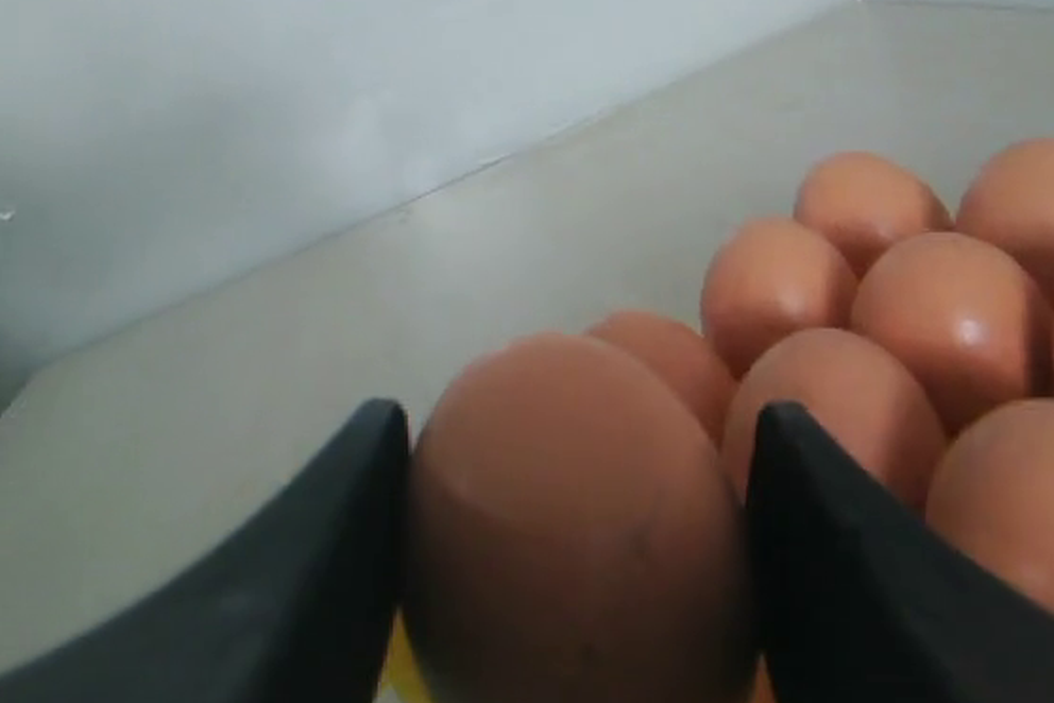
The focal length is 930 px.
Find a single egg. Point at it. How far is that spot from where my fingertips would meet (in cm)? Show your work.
Where the fingertips would meet: pixel (585, 465), depth ≈ 12.0 cm
Single egg: pixel (565, 562), depth ≈ 9.0 cm
Ahead = object depth − fingertip depth = 9.0 − 12.0 = -3.0 cm
Right of the fingertips ≈ -0.2 cm
Down from the fingertips ≈ 0.1 cm
Straight-line distance = √(ahead² + right² + down²) = √((-3.0)² + (-0.2)² + 0.1²) = 3.0 cm
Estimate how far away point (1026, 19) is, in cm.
56.9
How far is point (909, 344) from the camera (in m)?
0.194
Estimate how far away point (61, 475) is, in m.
0.477
